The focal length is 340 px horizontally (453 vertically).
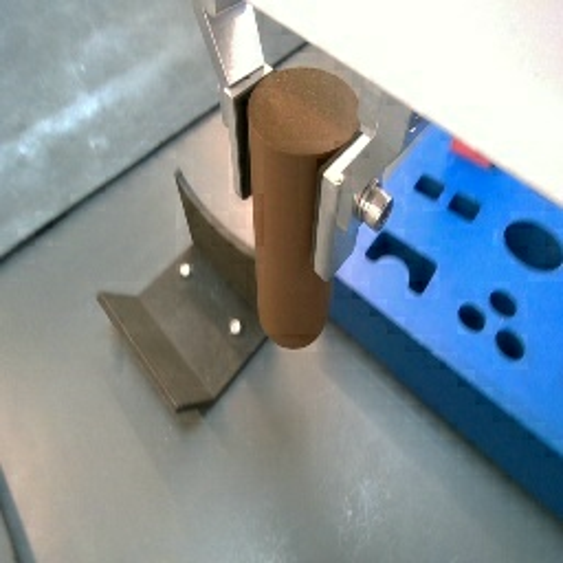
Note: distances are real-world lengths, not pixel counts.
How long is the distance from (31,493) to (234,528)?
0.157m

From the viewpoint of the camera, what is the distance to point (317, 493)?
0.796 feet

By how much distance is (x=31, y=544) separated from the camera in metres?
0.240

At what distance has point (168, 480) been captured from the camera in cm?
25.4

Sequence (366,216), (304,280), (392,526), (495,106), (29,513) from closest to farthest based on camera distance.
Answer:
(495,106), (366,216), (304,280), (392,526), (29,513)

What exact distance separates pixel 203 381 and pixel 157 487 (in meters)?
0.067

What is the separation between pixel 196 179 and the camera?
1.395 feet

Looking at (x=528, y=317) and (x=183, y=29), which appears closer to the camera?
(x=528, y=317)

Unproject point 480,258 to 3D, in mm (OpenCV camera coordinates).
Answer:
(162, -14, 269)

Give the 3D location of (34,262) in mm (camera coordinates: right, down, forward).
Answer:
(-266, -15, 375)

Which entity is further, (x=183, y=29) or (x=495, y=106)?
(x=183, y=29)

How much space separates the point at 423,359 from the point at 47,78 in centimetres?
46.5

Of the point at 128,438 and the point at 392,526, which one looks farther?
the point at 128,438

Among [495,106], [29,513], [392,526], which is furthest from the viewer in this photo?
[29,513]

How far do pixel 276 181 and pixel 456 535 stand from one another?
22.0 cm

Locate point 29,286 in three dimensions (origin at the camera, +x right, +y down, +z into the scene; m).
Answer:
(-0.259, 0.004, 0.358)

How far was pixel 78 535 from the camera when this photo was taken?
240mm

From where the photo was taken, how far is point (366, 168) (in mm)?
103

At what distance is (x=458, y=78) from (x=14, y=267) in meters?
0.448

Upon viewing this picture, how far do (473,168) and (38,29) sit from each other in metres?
0.496

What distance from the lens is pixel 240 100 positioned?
0.127 metres

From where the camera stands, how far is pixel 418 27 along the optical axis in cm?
6.6

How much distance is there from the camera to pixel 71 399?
0.958ft
